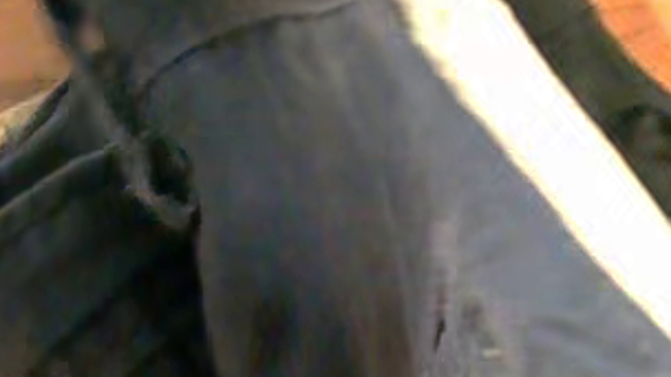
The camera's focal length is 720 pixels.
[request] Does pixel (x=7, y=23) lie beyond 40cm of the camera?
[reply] no
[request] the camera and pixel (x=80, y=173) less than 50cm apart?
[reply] yes
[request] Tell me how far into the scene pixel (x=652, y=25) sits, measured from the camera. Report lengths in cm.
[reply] 41.1cm
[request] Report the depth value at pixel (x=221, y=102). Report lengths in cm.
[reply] 19.4cm
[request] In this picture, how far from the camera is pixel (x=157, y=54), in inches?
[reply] 8.0in
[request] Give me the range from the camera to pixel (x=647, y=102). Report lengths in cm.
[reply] 32.2cm
